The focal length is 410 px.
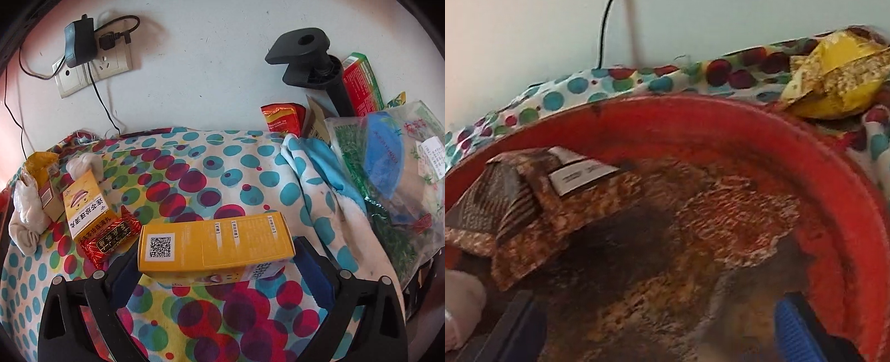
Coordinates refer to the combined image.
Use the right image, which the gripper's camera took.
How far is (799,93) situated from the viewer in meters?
0.32

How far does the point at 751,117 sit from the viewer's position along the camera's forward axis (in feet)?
0.96

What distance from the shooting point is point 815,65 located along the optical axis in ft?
1.04

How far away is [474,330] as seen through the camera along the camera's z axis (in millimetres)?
220

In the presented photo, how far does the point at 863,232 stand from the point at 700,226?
0.10 meters

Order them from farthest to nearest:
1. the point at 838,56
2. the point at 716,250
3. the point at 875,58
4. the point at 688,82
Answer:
the point at 688,82
the point at 838,56
the point at 875,58
the point at 716,250

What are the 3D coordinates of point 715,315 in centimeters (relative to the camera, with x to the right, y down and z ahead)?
(2.6, 7.1, 20.8)

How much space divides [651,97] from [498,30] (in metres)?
0.28

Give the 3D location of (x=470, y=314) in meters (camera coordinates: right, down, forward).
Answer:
(-0.111, 0.075, 0.205)

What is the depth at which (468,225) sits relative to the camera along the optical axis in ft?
0.73

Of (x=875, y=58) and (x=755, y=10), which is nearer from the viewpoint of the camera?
(x=875, y=58)

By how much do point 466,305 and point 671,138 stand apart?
0.21m

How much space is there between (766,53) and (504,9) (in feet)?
1.06

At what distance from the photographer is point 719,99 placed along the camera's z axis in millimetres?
308

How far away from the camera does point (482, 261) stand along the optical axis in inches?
10.52

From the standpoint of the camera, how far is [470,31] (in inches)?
18.95

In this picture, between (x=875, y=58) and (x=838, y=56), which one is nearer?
(x=875, y=58)

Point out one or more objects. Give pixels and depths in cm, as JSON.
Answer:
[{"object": "worn red round tray", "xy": [867, 191], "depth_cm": 20.6}, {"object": "yellow wrapper", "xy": [840, 78], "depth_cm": 30.0}]
